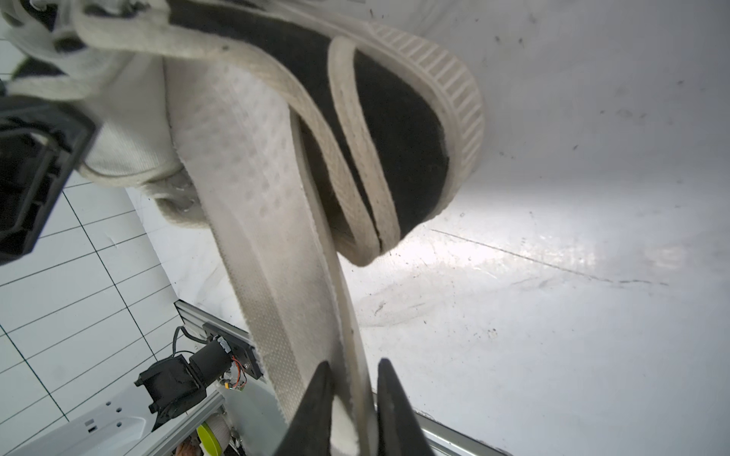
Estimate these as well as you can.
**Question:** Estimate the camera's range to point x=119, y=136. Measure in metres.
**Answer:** 0.11 metres

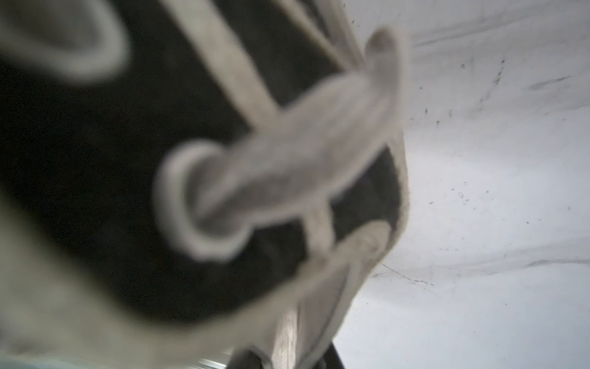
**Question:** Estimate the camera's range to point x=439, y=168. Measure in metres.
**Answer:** 0.15 metres

